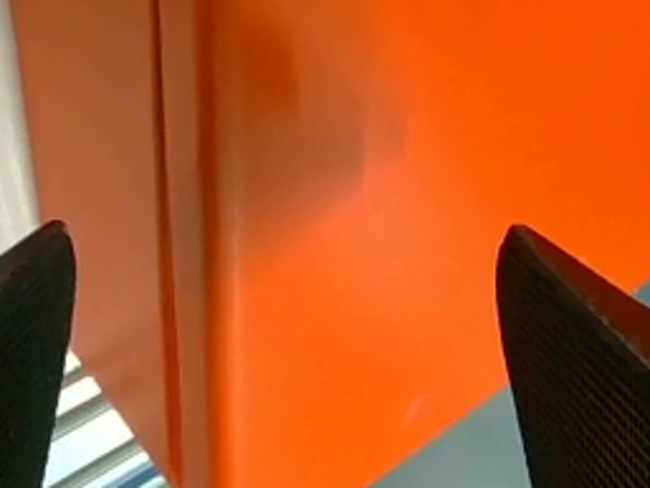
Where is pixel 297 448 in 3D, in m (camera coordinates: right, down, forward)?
(-0.006, 0.040, 0.202)

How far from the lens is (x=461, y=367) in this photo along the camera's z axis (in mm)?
232

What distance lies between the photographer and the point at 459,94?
0.166 m

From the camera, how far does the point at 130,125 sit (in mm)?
153

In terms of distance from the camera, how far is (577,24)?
178 millimetres

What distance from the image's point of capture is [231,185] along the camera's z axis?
5.60 inches

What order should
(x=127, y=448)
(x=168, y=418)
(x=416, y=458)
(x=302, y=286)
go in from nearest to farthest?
1. (x=302, y=286)
2. (x=168, y=418)
3. (x=127, y=448)
4. (x=416, y=458)

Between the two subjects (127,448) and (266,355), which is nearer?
(266,355)

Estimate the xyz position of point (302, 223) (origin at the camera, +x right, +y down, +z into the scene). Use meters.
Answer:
(-0.004, -0.003, 0.158)

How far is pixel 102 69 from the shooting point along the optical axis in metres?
0.153

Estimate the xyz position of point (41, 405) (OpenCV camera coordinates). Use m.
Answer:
(-0.036, 0.020, 0.127)

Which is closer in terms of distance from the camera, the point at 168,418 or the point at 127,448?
the point at 168,418

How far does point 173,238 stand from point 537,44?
0.072 meters

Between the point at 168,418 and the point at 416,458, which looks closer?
the point at 168,418

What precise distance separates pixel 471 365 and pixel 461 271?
3.8 centimetres

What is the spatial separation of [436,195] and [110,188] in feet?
0.191

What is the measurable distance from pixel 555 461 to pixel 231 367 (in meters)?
0.066

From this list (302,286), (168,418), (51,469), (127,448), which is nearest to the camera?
(302,286)

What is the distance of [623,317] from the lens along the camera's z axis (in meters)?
0.107

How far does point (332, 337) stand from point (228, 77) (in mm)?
70

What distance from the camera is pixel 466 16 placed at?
0.154m

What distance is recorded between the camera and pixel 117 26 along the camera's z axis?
0.143 m

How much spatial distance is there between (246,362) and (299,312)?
12 millimetres
